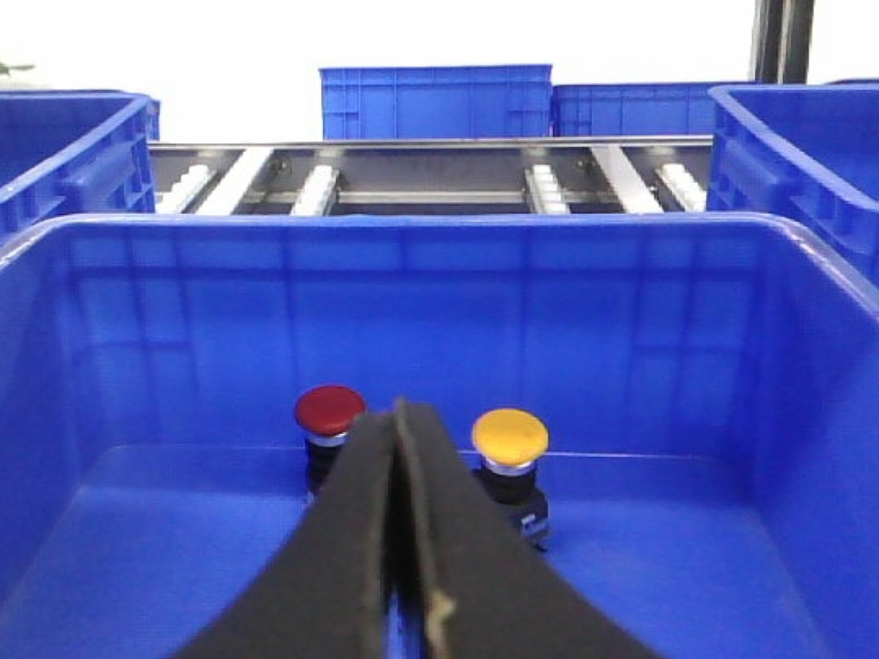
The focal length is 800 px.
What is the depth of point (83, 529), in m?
0.447
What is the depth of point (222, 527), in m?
0.446
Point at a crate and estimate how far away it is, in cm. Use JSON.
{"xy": [499, 101], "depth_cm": 132.3}
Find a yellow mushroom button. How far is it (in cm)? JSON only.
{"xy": [509, 436], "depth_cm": 39.6}
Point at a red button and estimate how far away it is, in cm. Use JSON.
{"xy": [325, 411], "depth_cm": 41.9}
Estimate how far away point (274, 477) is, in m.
0.479
